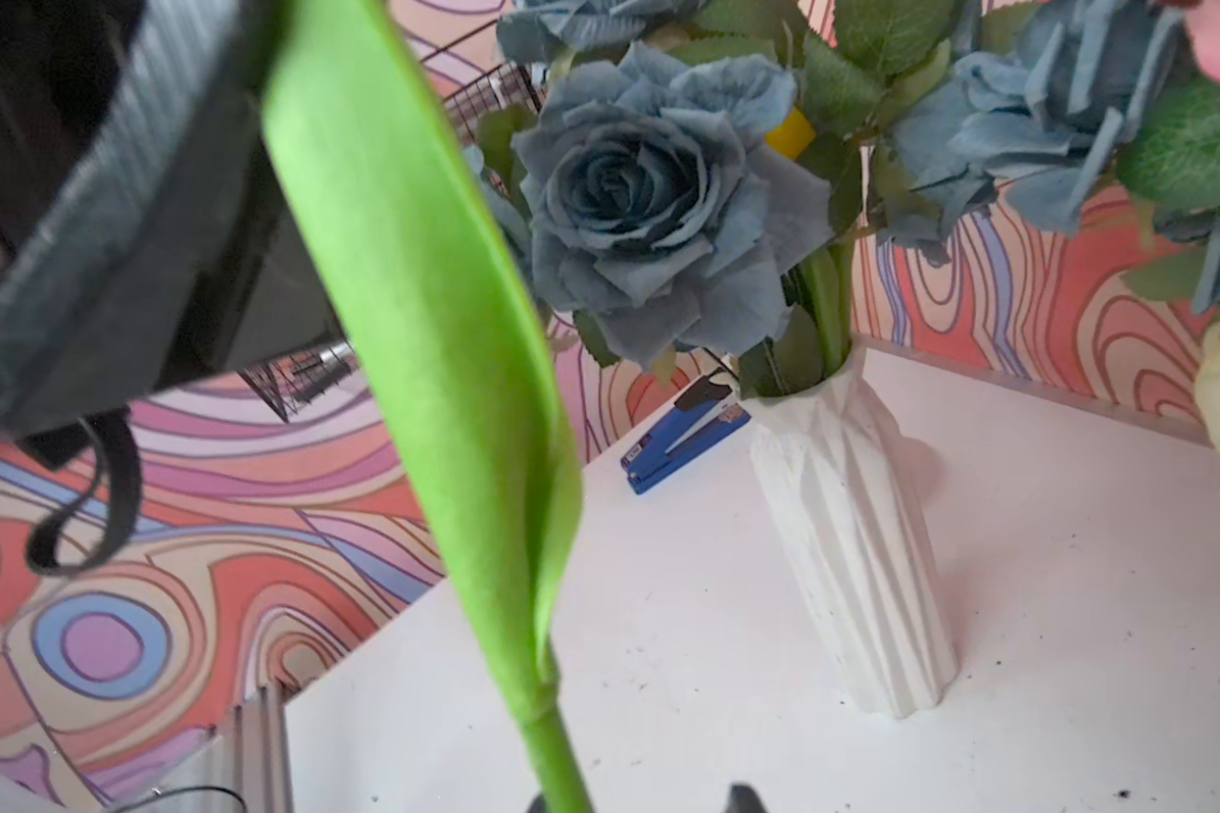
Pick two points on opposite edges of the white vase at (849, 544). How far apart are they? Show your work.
Physical size ≈ 7.7 cm
Edges: (789, 565), (923, 519)
Apparent size = sqrt((923 - 789)^2 + (565 - 519)^2) = 142 px
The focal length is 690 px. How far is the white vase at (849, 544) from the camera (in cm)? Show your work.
Depth = focal length * physical size / apparent size = 690 * 7.7 / 142 = 37.4 cm
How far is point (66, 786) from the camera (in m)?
0.679
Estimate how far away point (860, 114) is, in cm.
22.7
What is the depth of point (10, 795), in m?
0.380
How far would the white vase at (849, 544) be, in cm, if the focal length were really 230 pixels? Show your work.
Depth = focal length * physical size / apparent size = 230 * 7.7 / 142 = 12.5 cm
